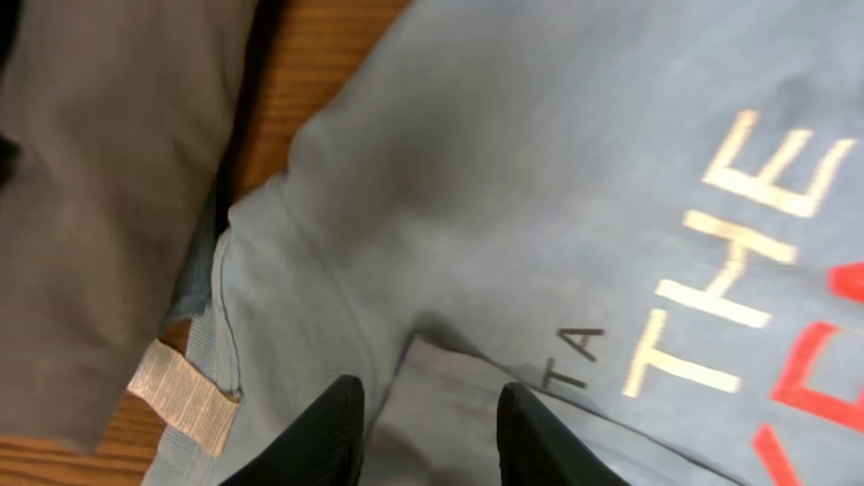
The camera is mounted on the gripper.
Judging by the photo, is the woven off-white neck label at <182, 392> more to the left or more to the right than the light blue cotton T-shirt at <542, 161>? left
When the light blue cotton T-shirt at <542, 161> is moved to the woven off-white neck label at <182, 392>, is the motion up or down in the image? down
